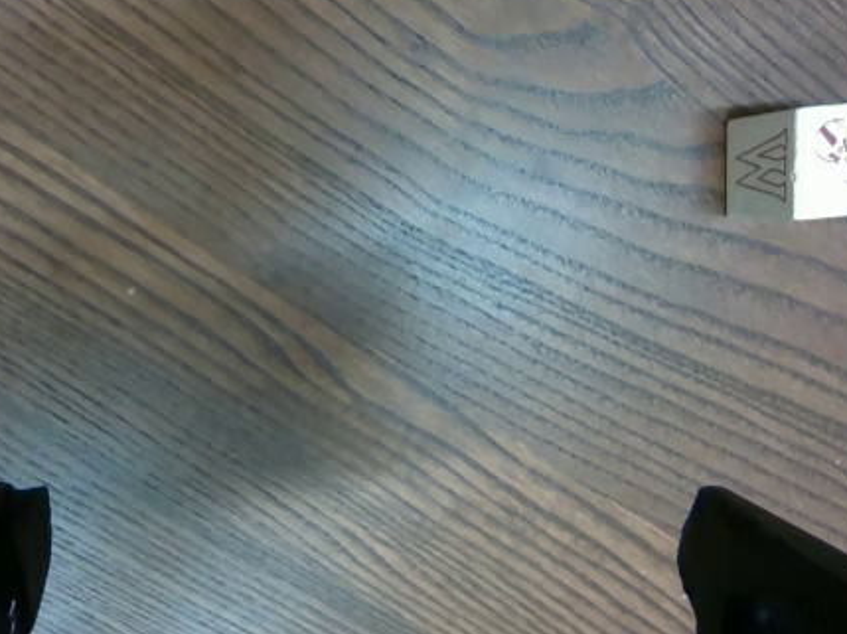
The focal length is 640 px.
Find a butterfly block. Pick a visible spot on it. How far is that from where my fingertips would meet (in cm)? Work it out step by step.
Where the fingertips would meet: at (334, 522), depth ≈ 9.5 cm
Butterfly block: at (814, 153), depth ≈ 17.5 cm
Forward = object depth - fingertip depth = 17.5 - 9.5 = 8.0 cm
Right of the fingertips ≈ 13.2 cm
Down from the fingertips ≈ -7.3 cm
Total distance = sqrt(forward^2 + right^2 + down^2) = sqrt(8.0^2 + 13.2^2 + (-7.3)^2) = 17.1 cm
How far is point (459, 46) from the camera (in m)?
0.193
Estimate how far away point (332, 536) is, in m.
0.210
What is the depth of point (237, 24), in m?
0.187
